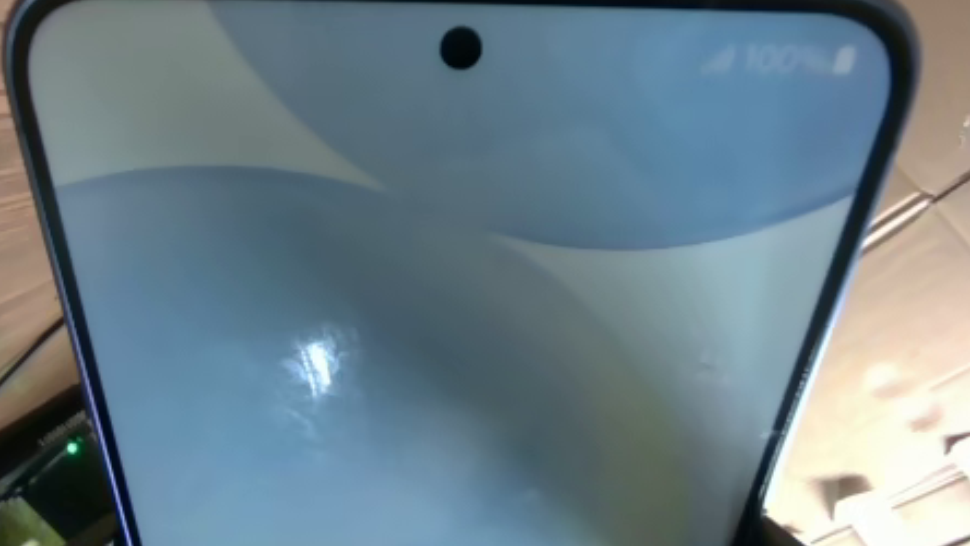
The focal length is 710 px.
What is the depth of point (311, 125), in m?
0.06
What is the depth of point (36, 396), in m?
0.47
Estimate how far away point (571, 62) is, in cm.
5.8
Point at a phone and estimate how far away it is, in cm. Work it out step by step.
Position in the image: (457, 346)
Edge pixels: (68, 328), (831, 328)
Size in pixels = 831 − 68 = 763 px
Real size ≈ 7.5 cm
Depth = focal length × real size / size in pixels = 710 × 7.5 / 763 = 7.0 cm
